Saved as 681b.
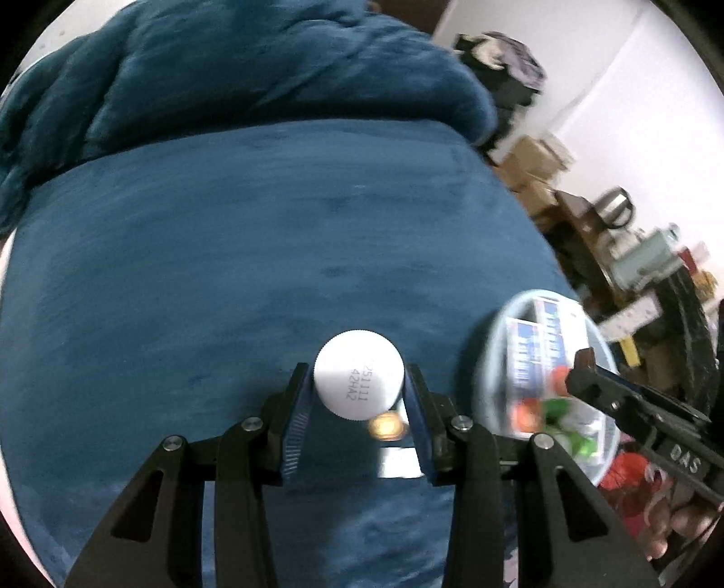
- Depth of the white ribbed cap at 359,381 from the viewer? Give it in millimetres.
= 103
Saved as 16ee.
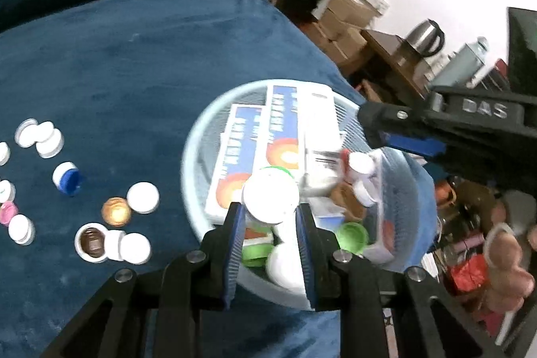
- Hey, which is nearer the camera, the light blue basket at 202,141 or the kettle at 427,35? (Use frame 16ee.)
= light blue basket
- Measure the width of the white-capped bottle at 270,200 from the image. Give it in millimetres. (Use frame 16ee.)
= 29
